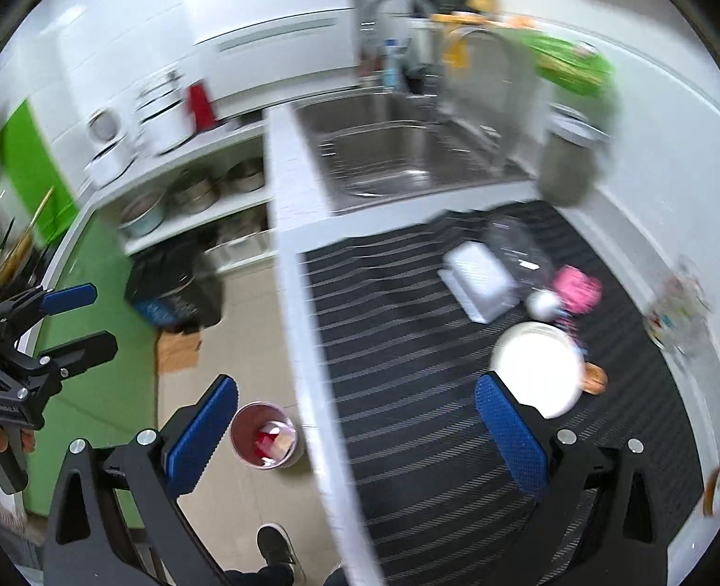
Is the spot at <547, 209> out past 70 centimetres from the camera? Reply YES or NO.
NO
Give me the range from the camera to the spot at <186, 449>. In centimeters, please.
6.3
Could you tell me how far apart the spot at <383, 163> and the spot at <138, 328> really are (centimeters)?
129.1
